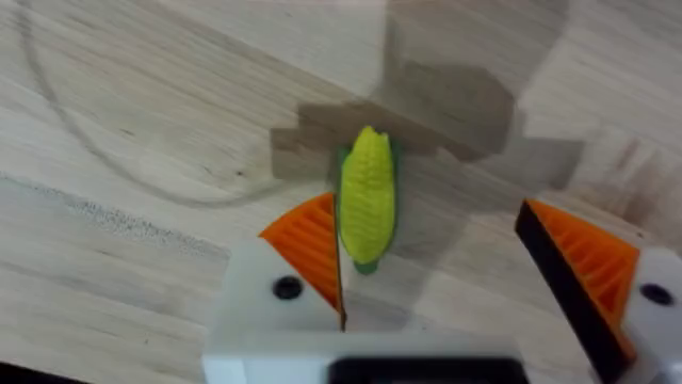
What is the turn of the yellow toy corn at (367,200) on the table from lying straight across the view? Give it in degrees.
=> 87 degrees
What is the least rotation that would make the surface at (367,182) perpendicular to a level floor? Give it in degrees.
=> 73 degrees
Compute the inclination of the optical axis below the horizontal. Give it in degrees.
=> 58 degrees
